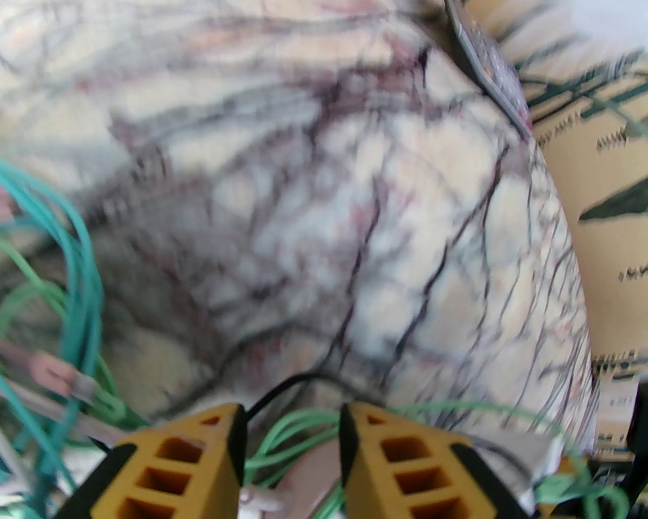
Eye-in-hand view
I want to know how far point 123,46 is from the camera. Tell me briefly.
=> Approximately 5.3 inches.
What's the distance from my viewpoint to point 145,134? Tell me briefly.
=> Close to 5.3 inches.
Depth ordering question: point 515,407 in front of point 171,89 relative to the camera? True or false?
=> false
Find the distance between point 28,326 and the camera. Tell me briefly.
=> 3.8 inches from the camera.
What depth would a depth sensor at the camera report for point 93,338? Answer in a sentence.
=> I'd estimate 3.9 inches.
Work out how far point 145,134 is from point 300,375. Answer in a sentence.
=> They're about 5.0 inches apart.
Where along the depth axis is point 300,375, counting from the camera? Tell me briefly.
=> Somewhere near 5.6 inches.
